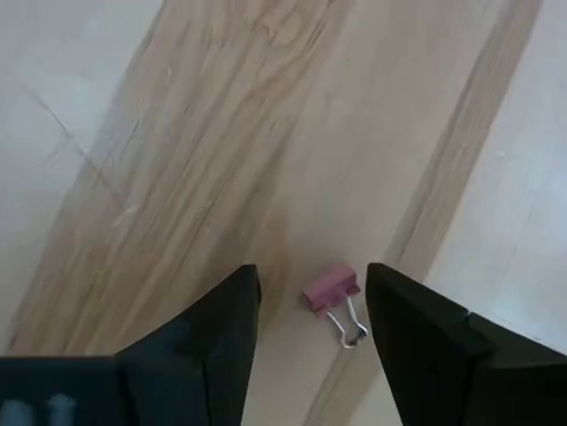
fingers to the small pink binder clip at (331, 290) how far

0.006 m.

